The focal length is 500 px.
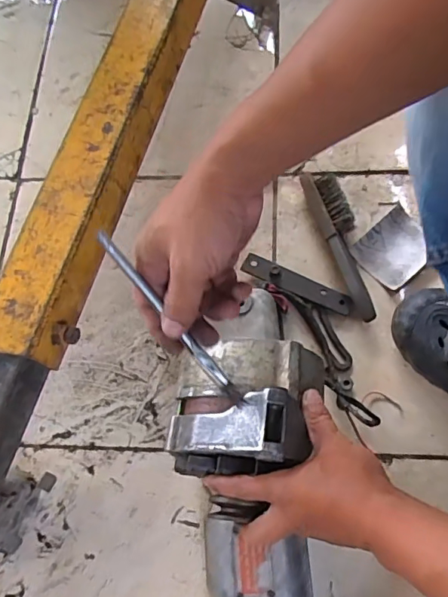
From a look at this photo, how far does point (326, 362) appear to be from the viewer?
0.647m

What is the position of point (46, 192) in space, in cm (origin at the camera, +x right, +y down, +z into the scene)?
(-20.4, -12.2, 59.1)

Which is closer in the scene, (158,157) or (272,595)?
(272,595)

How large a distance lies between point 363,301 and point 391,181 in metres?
0.201

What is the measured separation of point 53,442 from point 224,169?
0.492 m

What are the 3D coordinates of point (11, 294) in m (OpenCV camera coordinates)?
(-0.226, -0.004, 0.550)

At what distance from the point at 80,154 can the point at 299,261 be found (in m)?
0.321

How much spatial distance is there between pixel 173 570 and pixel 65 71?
2.562 feet

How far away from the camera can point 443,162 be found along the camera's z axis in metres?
0.335

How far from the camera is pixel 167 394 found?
0.663 m

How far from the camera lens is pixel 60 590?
599 mm

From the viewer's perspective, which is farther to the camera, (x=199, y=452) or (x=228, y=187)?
(x=199, y=452)

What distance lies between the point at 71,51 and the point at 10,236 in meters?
0.351

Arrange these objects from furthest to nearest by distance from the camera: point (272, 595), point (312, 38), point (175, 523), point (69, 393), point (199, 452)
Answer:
1. point (69, 393)
2. point (175, 523)
3. point (272, 595)
4. point (199, 452)
5. point (312, 38)

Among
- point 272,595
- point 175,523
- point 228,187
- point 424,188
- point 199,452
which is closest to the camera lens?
point 228,187

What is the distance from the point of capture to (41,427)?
0.669 meters

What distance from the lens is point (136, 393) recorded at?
669 mm

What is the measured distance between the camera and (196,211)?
12.38 inches

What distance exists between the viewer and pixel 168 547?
23.78 inches

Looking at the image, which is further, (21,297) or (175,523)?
(175,523)

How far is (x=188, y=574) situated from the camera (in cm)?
59.0

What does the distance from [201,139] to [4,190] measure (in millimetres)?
317

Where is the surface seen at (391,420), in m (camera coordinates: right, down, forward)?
(0.211, 0.153, 0.618)
